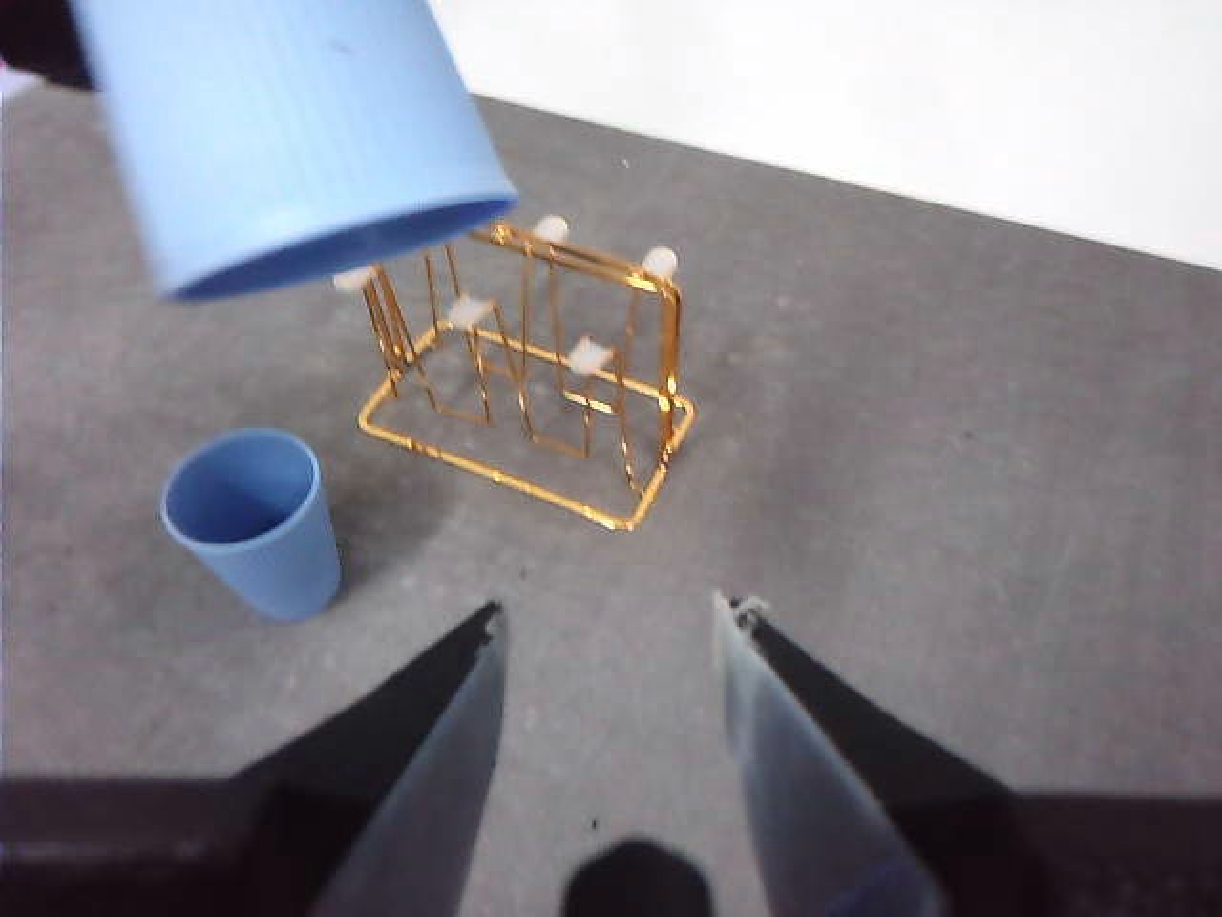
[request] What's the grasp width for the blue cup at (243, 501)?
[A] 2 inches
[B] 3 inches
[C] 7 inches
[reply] B
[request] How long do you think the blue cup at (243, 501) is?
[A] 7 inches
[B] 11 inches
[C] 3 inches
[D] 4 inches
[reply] D
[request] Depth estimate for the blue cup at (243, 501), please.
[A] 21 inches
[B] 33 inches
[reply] A
